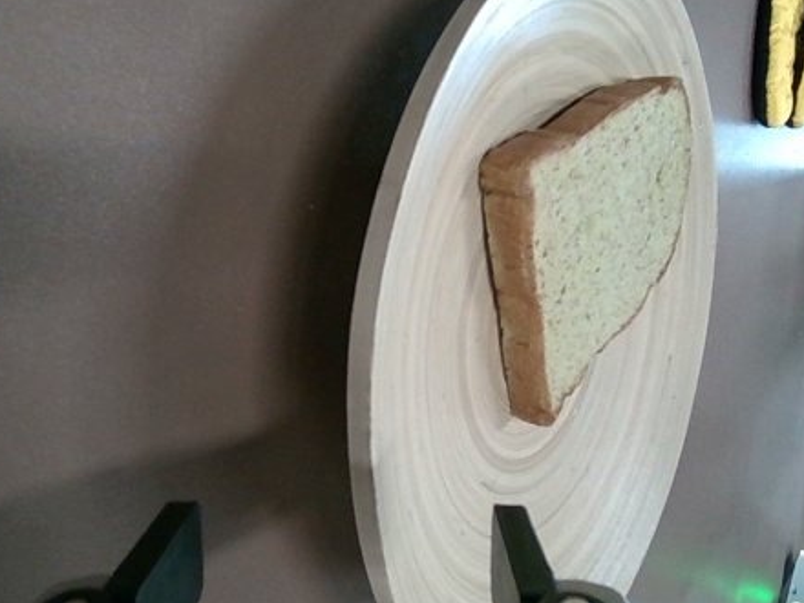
Question: If the camera panned right, would the bread located at [585, 194]'s distance from the centre of the view grow?
Answer: no

Question: Would the bare plate located at [580, 11] be on the right or left hand side of a person facing the camera head-on?
Answer: left

